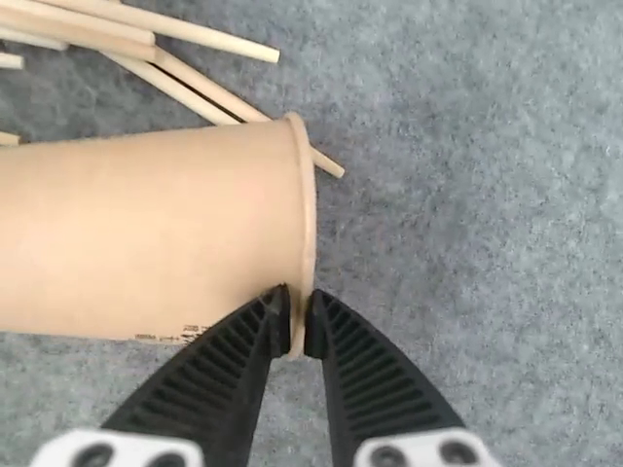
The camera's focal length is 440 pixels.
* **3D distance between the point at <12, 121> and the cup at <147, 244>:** 0.07 meters
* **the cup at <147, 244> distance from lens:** 0.13 meters
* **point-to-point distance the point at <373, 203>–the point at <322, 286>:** 0.04 meters
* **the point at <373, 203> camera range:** 0.18 meters
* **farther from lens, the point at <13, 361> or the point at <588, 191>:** the point at <588, 191>
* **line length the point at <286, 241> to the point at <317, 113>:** 0.07 meters
